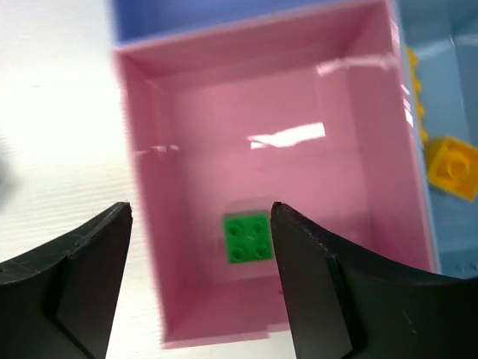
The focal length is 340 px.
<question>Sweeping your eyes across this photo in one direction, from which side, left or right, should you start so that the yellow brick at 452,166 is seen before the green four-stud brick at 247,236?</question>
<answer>Right.</answer>
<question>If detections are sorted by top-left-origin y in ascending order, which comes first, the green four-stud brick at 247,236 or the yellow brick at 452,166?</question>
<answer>The yellow brick.</answer>
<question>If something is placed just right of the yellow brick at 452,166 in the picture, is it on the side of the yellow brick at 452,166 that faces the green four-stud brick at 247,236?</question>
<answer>No.</answer>
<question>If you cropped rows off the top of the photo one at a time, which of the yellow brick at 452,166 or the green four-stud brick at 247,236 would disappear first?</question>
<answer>The yellow brick.</answer>
